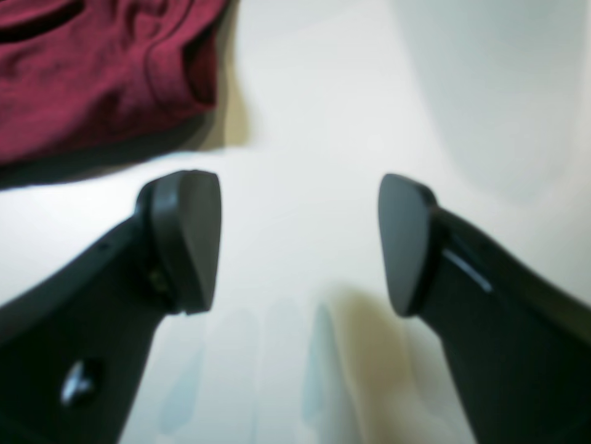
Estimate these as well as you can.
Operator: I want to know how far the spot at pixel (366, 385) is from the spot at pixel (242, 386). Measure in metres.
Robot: About 0.056 m
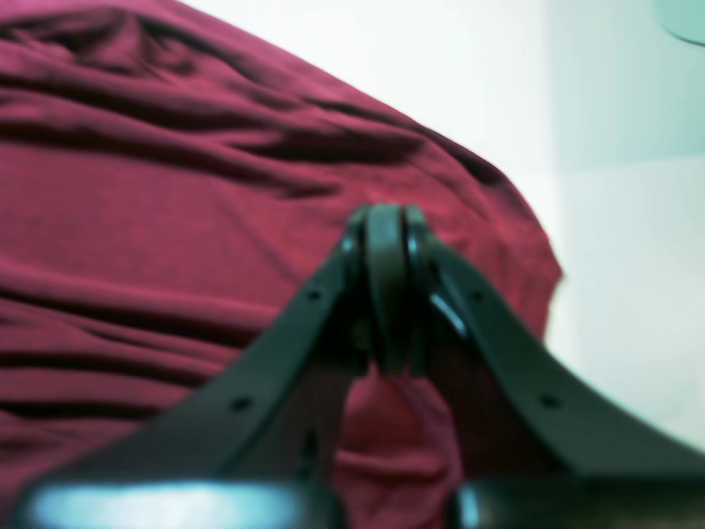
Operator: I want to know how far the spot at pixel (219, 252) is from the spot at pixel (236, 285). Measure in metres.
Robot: About 0.021 m
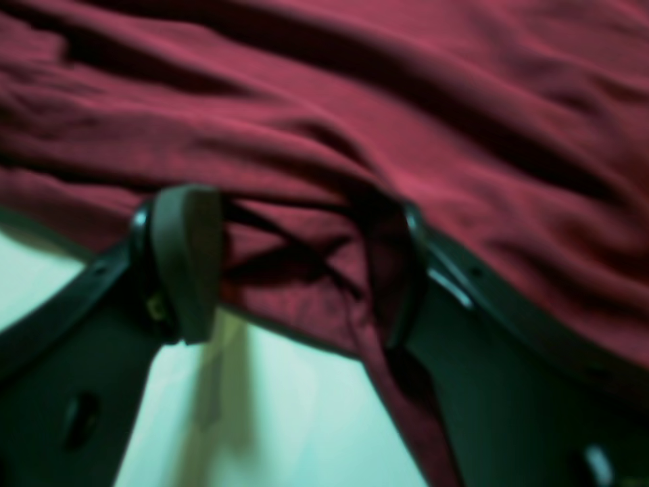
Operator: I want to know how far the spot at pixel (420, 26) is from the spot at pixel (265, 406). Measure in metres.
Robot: About 0.166 m
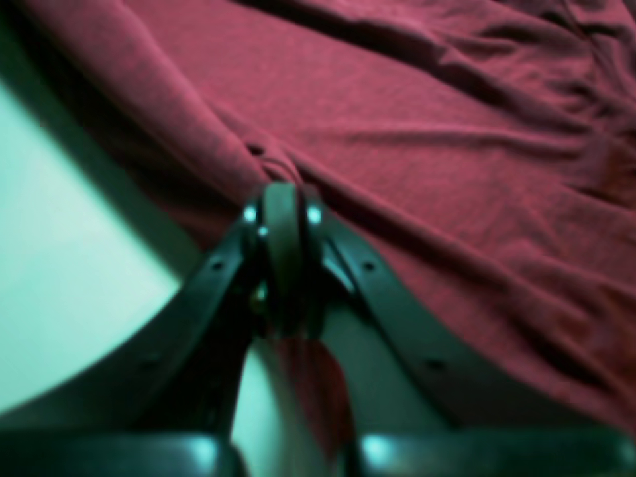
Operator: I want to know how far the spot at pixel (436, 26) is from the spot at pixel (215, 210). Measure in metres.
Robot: About 0.189 m
